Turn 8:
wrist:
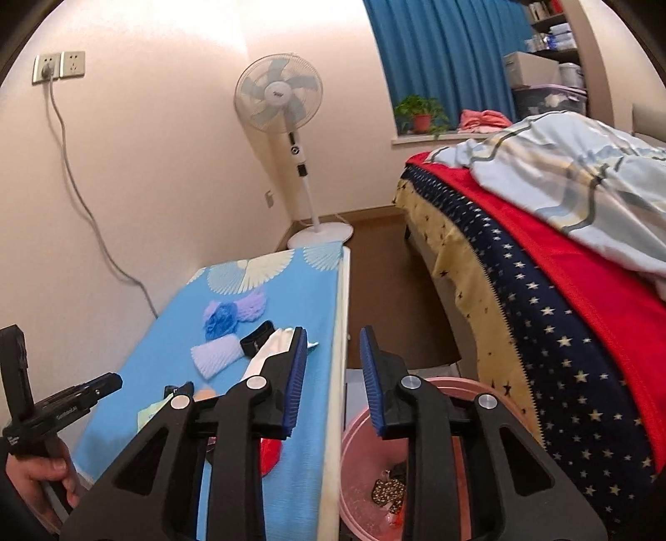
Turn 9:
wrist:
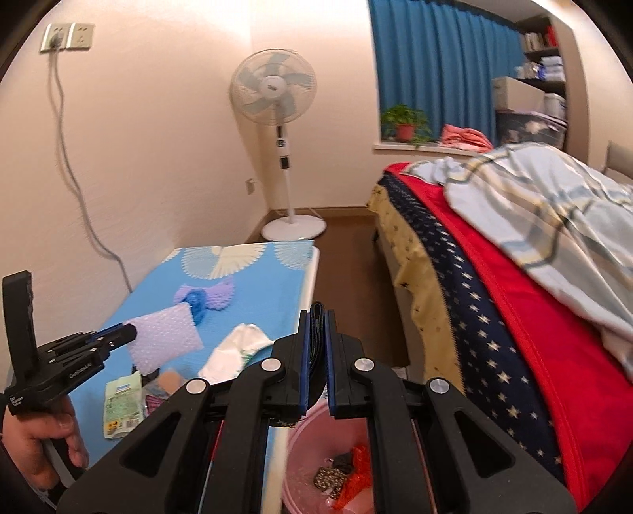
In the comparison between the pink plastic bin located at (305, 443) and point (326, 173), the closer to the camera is the pink plastic bin located at (305, 443).
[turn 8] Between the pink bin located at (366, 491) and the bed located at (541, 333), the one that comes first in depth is the bed.
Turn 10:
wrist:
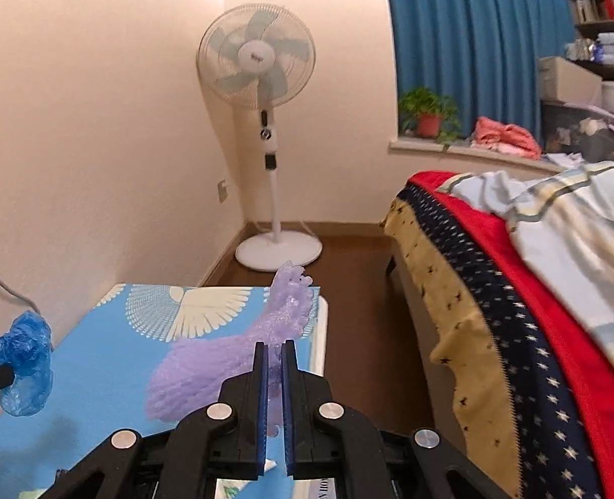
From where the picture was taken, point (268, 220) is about 160.0 centimeters away.
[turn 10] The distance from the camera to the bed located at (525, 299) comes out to 31.9 centimeters.
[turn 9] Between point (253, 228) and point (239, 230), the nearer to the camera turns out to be point (239, 230).
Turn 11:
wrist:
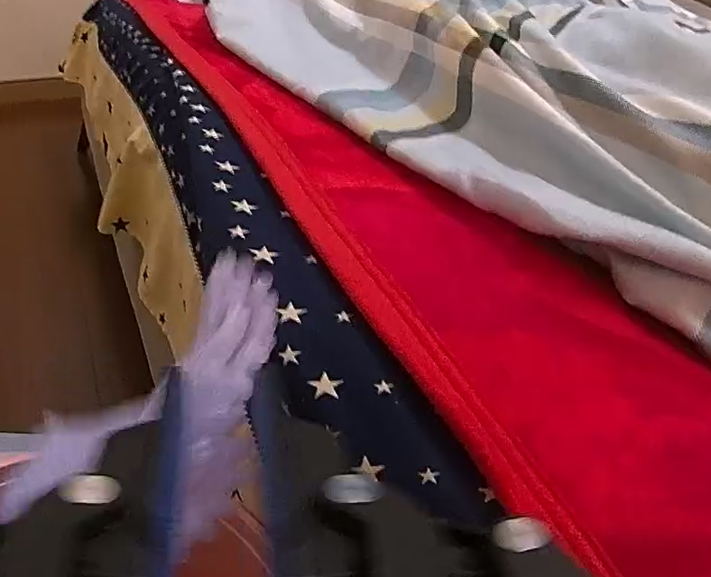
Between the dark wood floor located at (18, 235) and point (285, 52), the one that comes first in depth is point (285, 52).
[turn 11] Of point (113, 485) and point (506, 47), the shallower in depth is point (113, 485).
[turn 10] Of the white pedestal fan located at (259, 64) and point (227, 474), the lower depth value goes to point (227, 474).
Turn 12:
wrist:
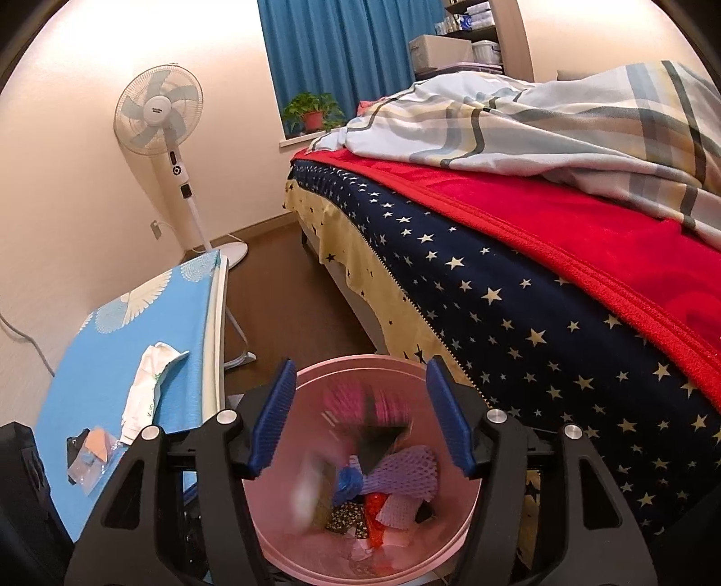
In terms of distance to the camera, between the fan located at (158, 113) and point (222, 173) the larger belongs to point (222, 173).
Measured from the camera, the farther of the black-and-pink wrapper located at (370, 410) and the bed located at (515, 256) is the black-and-pink wrapper.
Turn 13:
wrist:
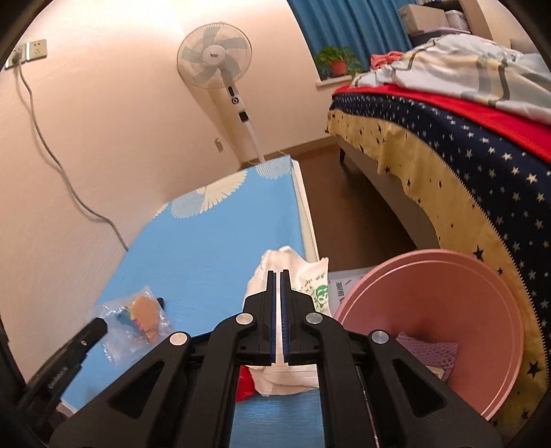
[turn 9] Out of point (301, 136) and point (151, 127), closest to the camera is point (151, 127).
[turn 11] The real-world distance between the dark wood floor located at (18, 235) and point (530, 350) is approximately 100.7 centimeters.
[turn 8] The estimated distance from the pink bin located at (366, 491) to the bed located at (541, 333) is 38.1 centimeters.
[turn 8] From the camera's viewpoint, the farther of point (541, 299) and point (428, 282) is point (428, 282).
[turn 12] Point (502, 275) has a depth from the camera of 15.8 centimeters.
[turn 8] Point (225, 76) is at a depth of 89.6 centimeters.
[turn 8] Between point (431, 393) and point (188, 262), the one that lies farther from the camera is point (188, 262).
